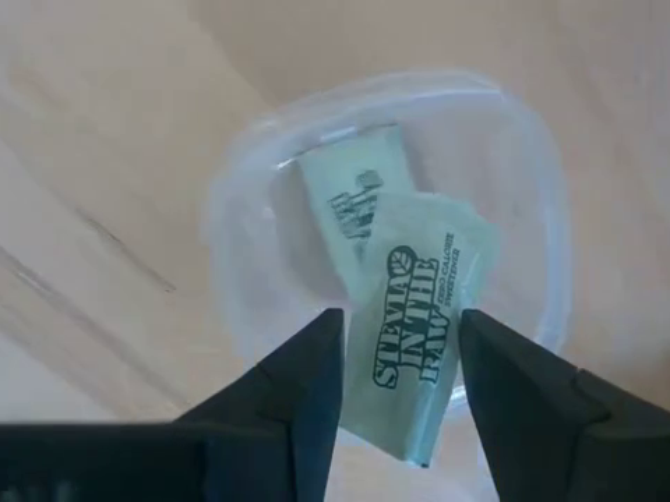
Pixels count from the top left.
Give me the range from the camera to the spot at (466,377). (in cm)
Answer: 9.7 centimeters
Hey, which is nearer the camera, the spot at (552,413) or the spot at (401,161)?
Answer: The spot at (552,413)
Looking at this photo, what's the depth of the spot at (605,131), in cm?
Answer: 15.7 centimeters
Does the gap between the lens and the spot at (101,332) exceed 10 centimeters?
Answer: Yes
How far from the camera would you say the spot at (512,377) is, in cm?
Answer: 7.4 centimeters
